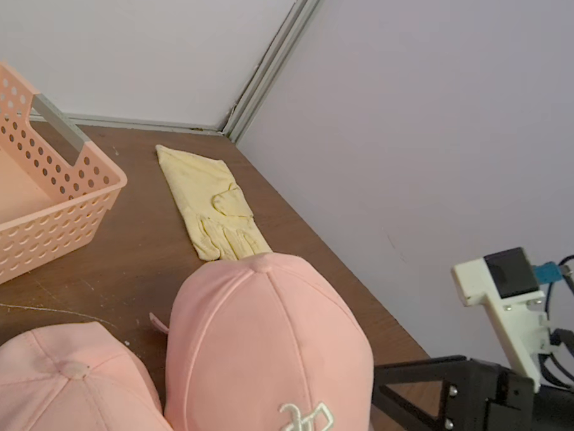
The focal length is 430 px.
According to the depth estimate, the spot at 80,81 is 555mm from the camera.
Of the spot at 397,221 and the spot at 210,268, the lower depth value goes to the spot at 210,268.
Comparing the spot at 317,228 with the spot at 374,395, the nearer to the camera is the spot at 374,395.
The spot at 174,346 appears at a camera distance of 273mm.
